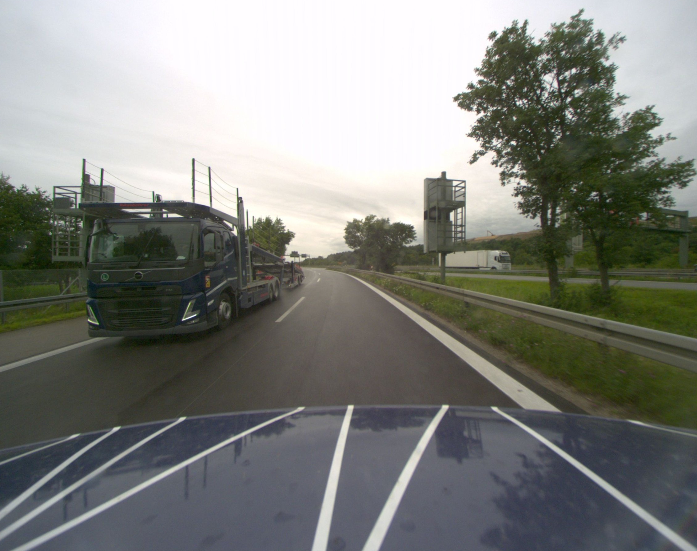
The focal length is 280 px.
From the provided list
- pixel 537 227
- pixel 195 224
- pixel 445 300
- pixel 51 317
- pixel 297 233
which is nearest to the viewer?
pixel 195 224

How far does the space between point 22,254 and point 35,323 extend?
1120 inches

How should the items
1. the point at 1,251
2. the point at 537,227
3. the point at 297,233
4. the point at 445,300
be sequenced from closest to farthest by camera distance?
the point at 445,300 < the point at 537,227 < the point at 1,251 < the point at 297,233

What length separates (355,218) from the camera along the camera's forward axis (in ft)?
151

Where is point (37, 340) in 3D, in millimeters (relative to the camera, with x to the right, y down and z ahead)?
(-8157, 1686, 7481)

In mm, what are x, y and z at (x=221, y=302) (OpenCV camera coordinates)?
(-3100, 635, 6834)

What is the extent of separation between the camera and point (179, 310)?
581 cm

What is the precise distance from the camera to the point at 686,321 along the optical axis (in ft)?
37.9

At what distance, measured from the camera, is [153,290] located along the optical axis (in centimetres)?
583

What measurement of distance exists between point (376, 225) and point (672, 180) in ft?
89.0

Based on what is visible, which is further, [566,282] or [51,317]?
[51,317]

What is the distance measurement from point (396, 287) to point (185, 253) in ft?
30.8

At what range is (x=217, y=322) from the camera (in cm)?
666

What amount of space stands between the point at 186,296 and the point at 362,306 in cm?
616

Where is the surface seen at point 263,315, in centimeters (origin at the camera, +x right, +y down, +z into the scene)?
(-294, 136, 973)

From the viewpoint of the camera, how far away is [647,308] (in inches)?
531

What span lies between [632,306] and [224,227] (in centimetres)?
1755

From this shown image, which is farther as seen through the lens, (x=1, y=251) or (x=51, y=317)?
(x=1, y=251)

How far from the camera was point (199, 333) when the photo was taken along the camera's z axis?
5.99 metres

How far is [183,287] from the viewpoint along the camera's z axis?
5.83 m

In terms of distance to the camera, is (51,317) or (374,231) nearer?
(51,317)

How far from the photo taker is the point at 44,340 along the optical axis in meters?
7.43

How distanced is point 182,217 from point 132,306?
2.09 meters
